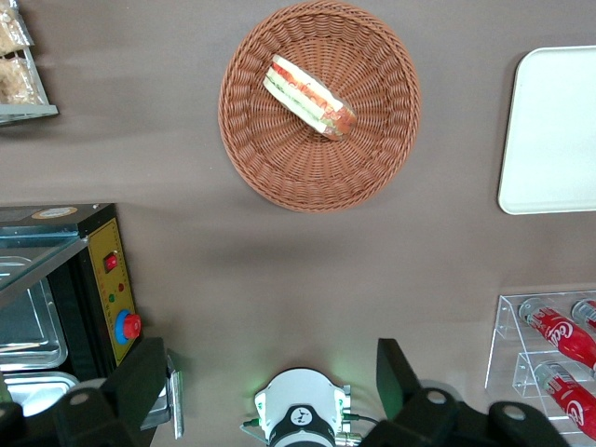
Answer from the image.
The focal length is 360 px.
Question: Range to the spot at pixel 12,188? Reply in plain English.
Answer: The scene depth at the spot at pixel 12,188 is 0.602 meters.

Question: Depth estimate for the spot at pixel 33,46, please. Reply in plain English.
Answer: Along the camera's viewing axis, the spot at pixel 33,46 is 0.533 meters out.

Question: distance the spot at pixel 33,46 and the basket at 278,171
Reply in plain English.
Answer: As the crow flies, the spot at pixel 33,46 to the basket at 278,171 is 0.405 meters.

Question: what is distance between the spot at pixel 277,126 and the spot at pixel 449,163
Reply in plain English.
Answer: As the crow flies, the spot at pixel 277,126 to the spot at pixel 449,163 is 0.296 meters.

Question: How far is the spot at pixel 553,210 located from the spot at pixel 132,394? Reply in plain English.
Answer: Straight-line distance, the spot at pixel 553,210 to the spot at pixel 132,394: 0.737 meters.

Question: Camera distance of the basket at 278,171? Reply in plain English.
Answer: The camera is separated from the basket at 278,171 by 0.591 meters.

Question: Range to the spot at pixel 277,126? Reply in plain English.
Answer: The spot at pixel 277,126 has a depth from the camera of 0.573 meters.

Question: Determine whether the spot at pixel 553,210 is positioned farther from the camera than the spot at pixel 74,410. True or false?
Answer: true

